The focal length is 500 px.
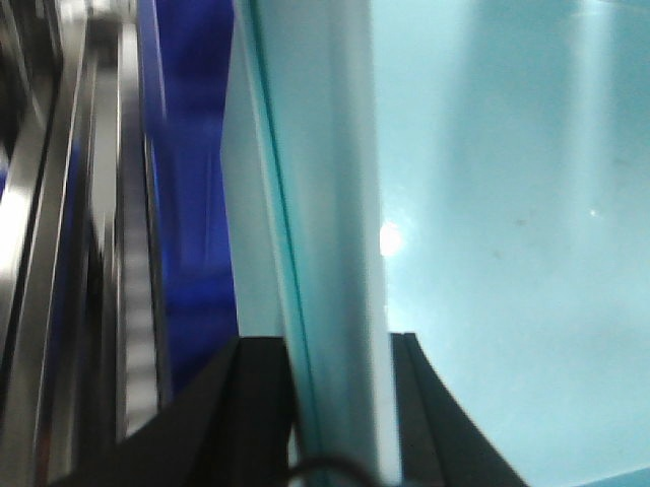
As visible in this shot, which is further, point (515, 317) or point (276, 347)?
point (515, 317)

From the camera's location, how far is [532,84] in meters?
0.210

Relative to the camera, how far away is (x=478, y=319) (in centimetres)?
19.5

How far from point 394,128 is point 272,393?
0.132 m

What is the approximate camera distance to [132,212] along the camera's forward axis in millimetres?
472

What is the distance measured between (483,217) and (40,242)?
1.274 ft

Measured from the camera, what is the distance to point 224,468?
74mm

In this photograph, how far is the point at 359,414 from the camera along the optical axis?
77mm

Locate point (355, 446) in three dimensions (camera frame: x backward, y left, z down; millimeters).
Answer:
(-80, -7, 36)

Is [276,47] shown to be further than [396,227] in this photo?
No

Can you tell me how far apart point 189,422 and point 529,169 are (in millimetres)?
178

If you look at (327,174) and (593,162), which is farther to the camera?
(593,162)

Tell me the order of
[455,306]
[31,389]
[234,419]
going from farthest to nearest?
[31,389] > [455,306] > [234,419]

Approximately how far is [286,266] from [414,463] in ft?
0.162

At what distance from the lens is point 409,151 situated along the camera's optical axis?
195mm

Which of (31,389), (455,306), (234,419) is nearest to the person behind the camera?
(234,419)

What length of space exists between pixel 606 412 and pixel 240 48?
20.2 centimetres

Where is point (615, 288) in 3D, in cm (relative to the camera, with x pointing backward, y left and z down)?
(-21.4, -12.8, 2.8)

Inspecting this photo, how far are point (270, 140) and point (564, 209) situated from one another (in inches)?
5.81

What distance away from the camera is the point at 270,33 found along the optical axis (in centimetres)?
10.9

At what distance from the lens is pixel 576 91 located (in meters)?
0.215

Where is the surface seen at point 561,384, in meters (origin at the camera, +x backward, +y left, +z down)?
(-0.201, -0.098, 0.065)

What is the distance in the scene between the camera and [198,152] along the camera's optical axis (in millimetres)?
446
